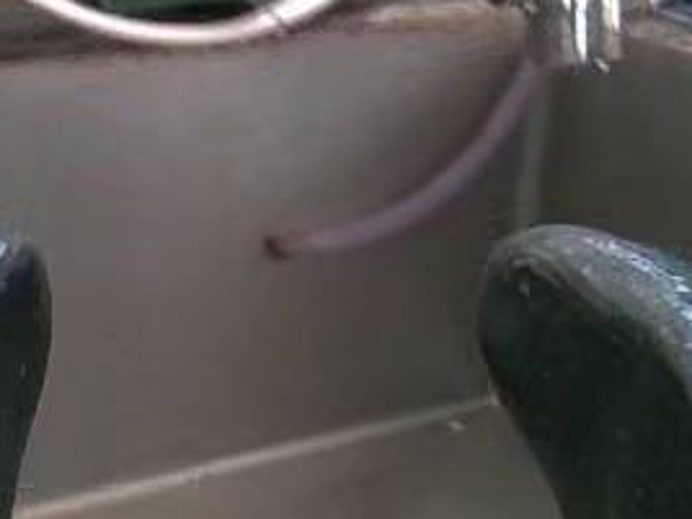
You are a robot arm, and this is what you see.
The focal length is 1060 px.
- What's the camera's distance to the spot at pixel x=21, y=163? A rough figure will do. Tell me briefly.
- It's roughly 0.39m from the lens.
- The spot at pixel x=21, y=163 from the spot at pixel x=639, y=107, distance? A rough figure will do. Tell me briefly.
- Straight line: 0.25m.
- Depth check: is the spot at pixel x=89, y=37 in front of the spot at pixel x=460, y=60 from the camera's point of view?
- Yes.
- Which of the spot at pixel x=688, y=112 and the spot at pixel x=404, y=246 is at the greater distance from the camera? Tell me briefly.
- The spot at pixel x=404, y=246 is the farther one.
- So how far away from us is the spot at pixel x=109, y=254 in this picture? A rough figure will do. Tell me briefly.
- About 0.43m from the camera.
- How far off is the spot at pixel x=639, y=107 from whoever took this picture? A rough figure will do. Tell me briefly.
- Estimated at 0.45m.
